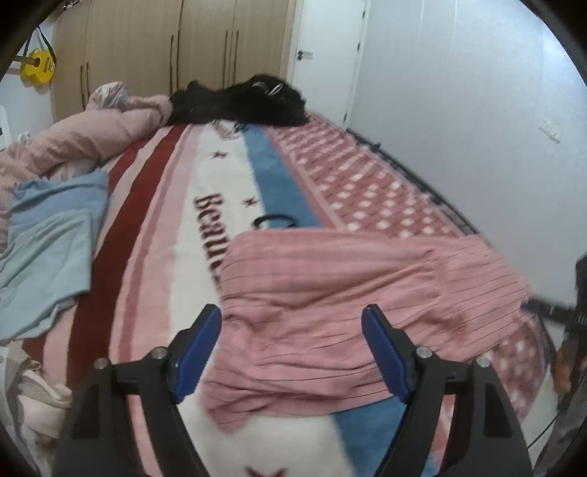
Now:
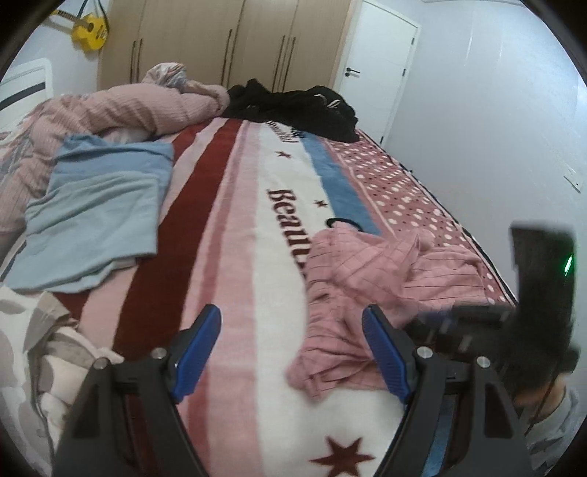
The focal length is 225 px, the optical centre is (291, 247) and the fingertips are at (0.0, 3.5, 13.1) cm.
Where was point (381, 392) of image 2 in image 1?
[309, 419]
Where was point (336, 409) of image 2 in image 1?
[256, 438]
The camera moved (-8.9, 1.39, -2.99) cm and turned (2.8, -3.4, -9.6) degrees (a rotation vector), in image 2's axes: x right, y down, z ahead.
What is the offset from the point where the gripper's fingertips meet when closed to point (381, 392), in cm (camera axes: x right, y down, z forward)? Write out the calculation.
Match in image 1: (309, 419)
Lens distortion: too large to triangulate
Depth by eye ≈ 17.3 cm
Right of the camera ≈ 8.8 cm
Down from the camera ≈ 14.2 cm
Offset = (right, down, depth) − fingertips = (8.8, 14.2, 17.3) − (0.0, 3.5, 13.1) = (8.8, 10.7, 4.2) cm
Between the fingers? no
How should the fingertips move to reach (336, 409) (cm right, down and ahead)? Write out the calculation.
Match in image 1: (256, 438)
Lens distortion: too large to triangulate
Depth by eye ≈ 15.9 cm
Right of the camera ≈ 4.0 cm
Down from the camera ≈ 14.4 cm
Offset = (right, down, depth) − fingertips = (4.0, 14.4, 15.9) − (0.0, 3.5, 13.1) = (4.0, 10.9, 2.8) cm
Between the fingers? no
